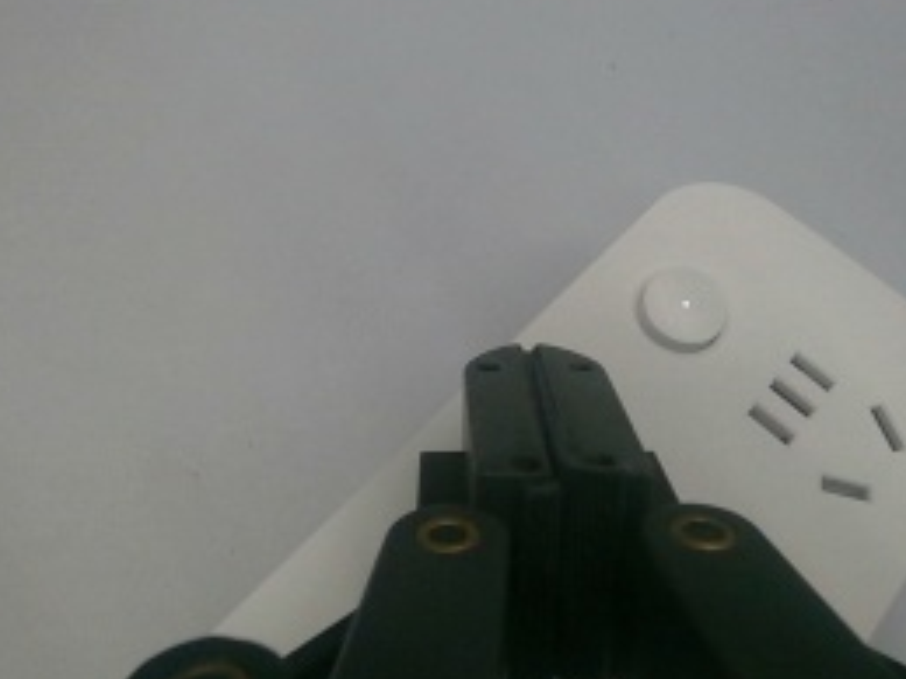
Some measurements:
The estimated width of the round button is 1.4 centimeters.
